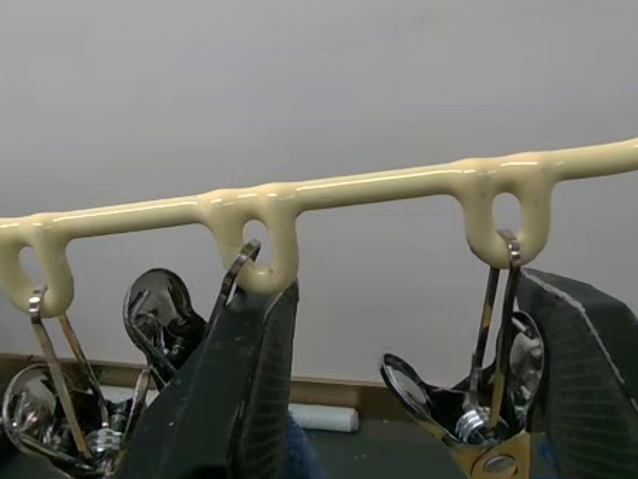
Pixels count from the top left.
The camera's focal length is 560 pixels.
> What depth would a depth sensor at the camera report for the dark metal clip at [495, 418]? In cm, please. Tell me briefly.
The distance from the camera to the dark metal clip at [495, 418] is 10.1 cm.
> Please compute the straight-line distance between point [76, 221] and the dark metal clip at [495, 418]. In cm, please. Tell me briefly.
As the crow flies, point [76, 221] to the dark metal clip at [495, 418] is 8.6 cm.
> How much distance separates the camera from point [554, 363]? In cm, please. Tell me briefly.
Seen from the camera, point [554, 363] lies at a depth of 8.1 cm.
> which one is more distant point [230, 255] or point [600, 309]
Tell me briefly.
For point [230, 255] versus point [600, 309], the deeper object is point [230, 255].
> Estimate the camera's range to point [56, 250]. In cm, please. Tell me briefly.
The distance between the lens and point [56, 250] is 10.9 cm.
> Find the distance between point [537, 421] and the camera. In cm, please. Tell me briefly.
From the lens, point [537, 421] is about 10.1 cm away.
